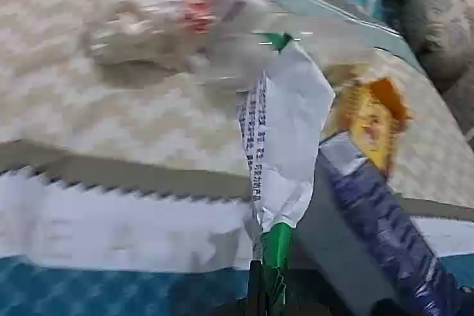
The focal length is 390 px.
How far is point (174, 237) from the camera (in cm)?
18.1
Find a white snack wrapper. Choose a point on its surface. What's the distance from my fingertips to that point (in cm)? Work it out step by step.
Where the fingertips would meet: pixel (267, 282), depth ~ 13.1 cm
White snack wrapper: pixel (282, 118), depth ~ 12.2 cm
Ahead = object depth - fingertip depth = 12.2 - 13.1 = -0.9 cm
Right of the fingertips ~ 0.5 cm
Down from the fingertips ~ -5.4 cm
Distance = sqrt(ahead**2 + right**2 + down**2) = sqrt((-0.9)**2 + 0.5**2 + (-5.4)**2) = 5.5 cm
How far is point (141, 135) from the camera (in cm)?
20.5
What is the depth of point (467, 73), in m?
0.71
